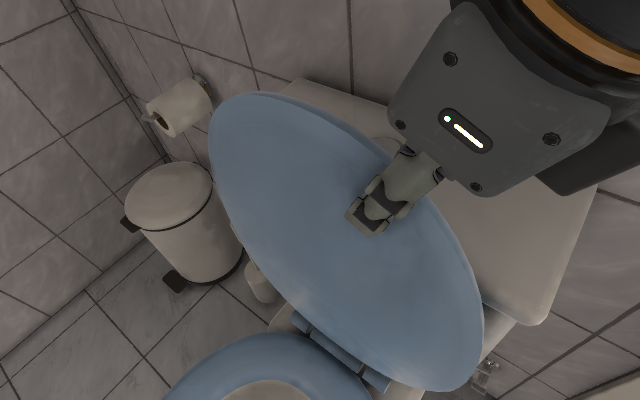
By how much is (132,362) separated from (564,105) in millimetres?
1268

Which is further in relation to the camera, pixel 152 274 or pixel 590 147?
pixel 152 274

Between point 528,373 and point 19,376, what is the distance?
1.412 m

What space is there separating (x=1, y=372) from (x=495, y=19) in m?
1.554

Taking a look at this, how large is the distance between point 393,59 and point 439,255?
264 millimetres

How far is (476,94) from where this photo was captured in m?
0.096

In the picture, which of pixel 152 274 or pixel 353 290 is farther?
pixel 152 274

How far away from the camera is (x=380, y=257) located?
28.1cm

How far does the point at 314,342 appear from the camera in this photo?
24.08 inches

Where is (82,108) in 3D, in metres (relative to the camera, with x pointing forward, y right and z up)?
(0.991, -0.681, 0.262)

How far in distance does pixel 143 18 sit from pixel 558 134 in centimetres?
82.3

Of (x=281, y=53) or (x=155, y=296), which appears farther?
(x=155, y=296)

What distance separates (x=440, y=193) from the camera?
13.50 inches

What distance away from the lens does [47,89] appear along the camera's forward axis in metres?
0.907

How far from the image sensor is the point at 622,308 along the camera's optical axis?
43.6 centimetres

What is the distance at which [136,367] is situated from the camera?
1.044m

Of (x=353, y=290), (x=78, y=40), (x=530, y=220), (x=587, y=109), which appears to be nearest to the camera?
(x=587, y=109)

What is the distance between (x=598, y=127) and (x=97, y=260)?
1.455m

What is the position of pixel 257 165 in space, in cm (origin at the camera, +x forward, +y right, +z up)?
(31.2, -5.6, 3.1)

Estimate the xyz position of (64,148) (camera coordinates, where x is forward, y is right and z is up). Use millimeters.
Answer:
(998, -738, 149)

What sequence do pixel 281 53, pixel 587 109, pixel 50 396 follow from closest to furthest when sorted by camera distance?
1. pixel 587 109
2. pixel 281 53
3. pixel 50 396

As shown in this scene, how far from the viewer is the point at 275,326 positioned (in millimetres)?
666

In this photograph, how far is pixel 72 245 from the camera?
3.735ft
